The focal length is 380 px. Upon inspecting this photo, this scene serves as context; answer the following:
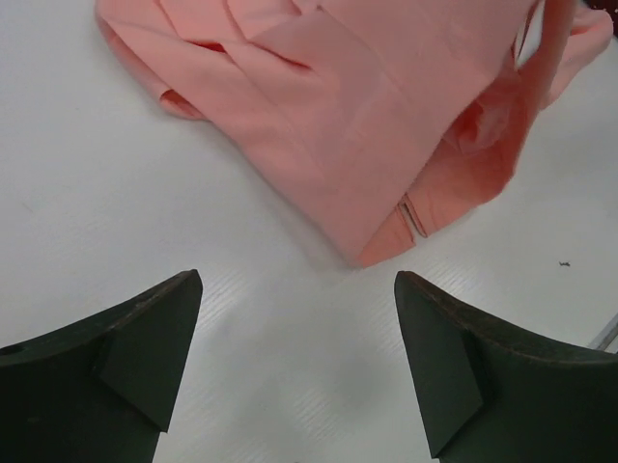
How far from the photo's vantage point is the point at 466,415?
0.084 metres

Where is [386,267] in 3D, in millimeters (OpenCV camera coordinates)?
(67, 28, 340)

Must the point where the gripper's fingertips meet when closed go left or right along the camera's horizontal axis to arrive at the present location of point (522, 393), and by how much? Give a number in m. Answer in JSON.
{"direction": "right", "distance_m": 0.041}

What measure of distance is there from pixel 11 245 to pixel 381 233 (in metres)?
0.296

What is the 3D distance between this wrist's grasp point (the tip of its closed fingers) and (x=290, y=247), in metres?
0.180

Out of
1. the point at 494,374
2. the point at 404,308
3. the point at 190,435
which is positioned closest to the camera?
the point at 494,374

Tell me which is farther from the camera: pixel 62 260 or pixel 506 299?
pixel 506 299

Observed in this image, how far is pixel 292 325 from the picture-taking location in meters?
0.315

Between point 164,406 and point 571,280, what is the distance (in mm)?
399

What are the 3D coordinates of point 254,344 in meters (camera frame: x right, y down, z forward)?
(-0.046, 0.088, 0.306)

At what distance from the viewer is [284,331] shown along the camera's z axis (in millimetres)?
312

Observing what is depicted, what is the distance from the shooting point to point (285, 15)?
14.25 inches

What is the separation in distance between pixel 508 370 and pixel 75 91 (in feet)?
1.261

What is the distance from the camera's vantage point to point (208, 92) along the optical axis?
31.5 cm

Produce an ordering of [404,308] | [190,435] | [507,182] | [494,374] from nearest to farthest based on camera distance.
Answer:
[494,374] < [404,308] < [190,435] < [507,182]

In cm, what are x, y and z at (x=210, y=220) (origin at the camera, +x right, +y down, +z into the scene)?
(-8.6, -1.4, 32.2)

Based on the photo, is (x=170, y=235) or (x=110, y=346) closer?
(x=110, y=346)

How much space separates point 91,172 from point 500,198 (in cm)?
38.1

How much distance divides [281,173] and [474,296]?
0.211 metres

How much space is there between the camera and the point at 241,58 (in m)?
0.321

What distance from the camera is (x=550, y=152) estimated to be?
1.321ft

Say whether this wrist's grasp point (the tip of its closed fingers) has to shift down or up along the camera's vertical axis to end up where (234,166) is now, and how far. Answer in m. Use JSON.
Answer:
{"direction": "up", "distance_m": 0.079}

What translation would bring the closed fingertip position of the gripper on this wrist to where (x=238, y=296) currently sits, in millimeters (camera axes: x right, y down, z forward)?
(-54, 33, 163)

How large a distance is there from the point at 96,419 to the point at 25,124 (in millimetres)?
330

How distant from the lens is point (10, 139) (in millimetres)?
307

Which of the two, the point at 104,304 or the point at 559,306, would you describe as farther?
the point at 559,306

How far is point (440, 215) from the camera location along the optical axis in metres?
0.353
